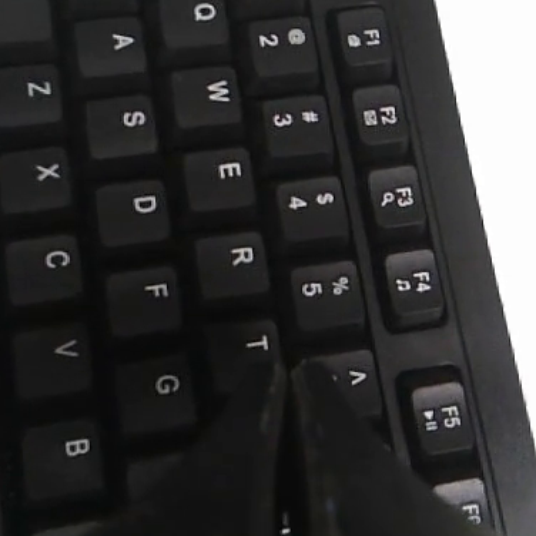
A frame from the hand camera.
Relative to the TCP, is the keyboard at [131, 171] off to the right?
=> no
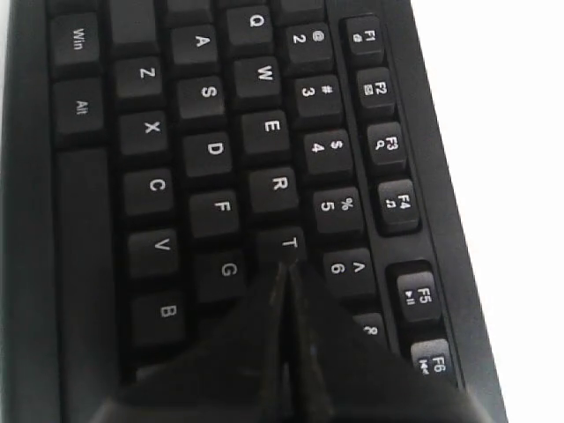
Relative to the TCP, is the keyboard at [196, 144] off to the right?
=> no
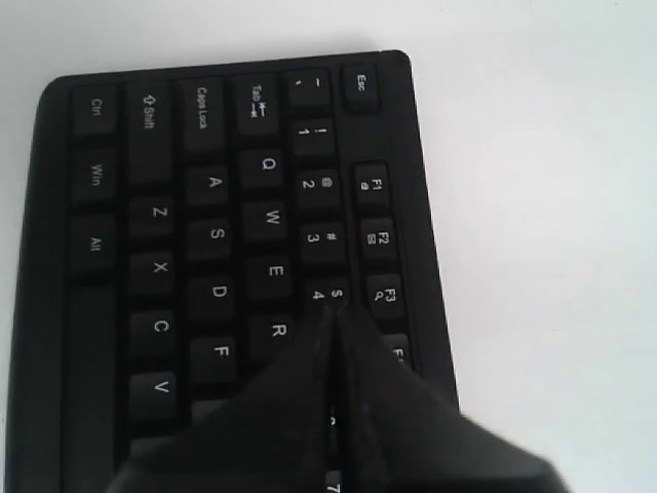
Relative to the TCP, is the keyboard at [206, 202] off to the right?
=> no
